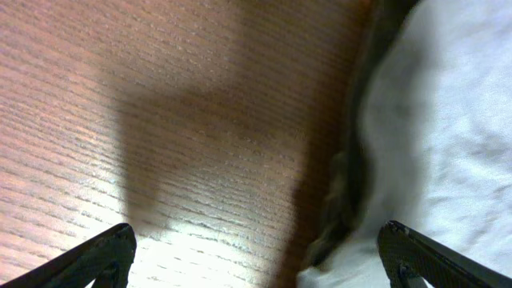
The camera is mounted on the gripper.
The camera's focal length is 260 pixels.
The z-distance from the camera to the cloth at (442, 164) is 14.7 centimeters.
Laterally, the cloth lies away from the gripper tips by 10.6 centimeters to the right.
